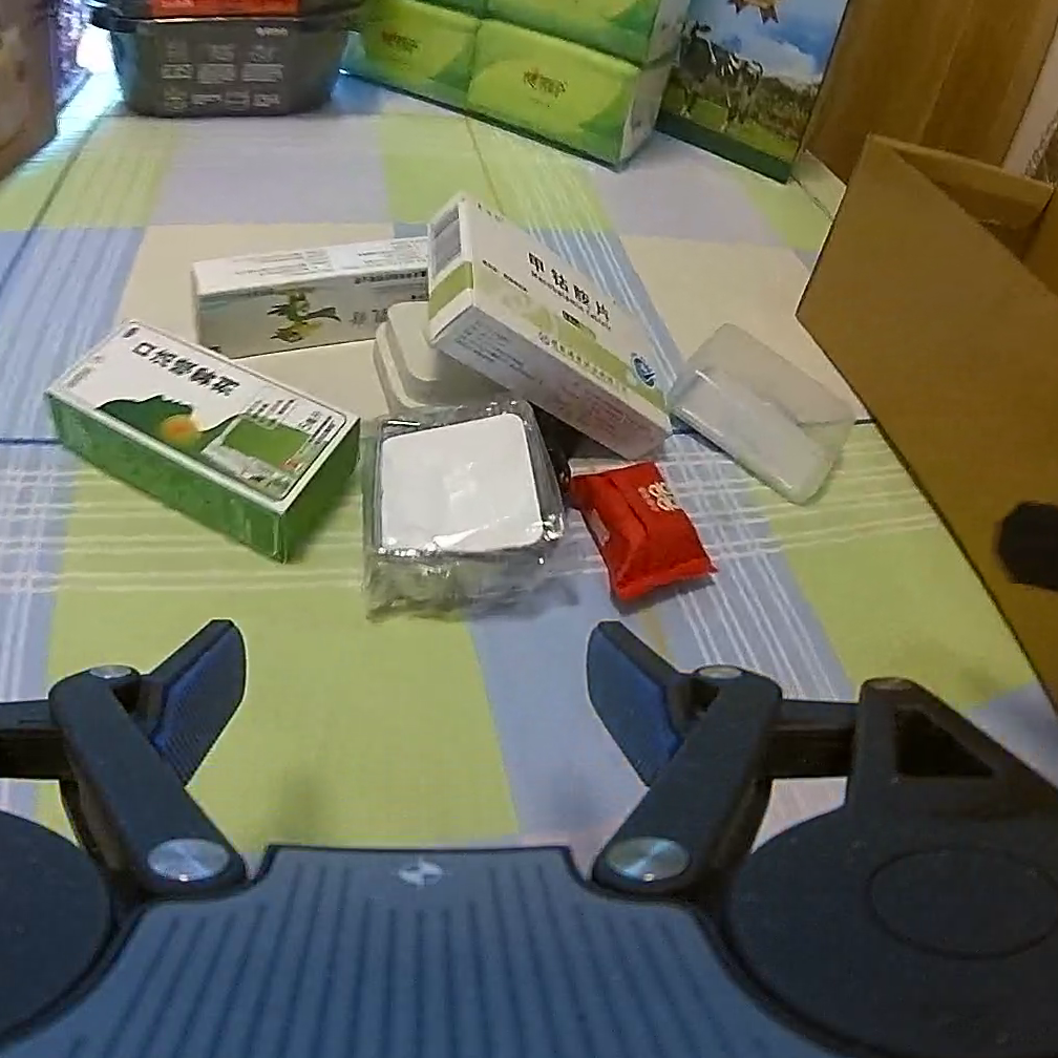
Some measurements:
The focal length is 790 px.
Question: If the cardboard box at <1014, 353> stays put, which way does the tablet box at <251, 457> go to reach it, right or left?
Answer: right

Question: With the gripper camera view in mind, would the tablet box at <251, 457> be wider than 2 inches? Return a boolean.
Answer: true

